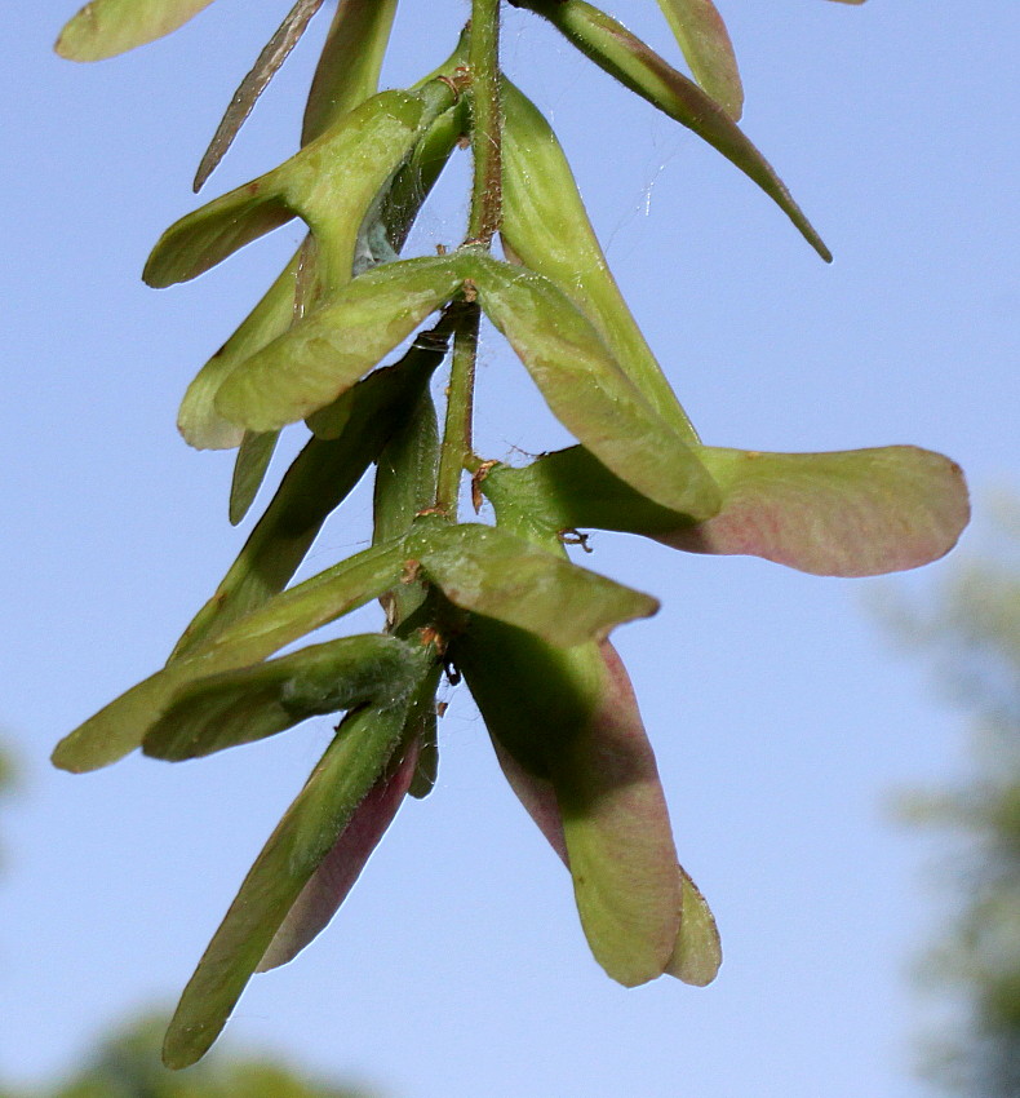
- Estimate depth: the seed pod near (x=771, y=504).
- 15.8 centimetres.
- The seed pod near (x=771, y=504) length?
- 3.5 centimetres.
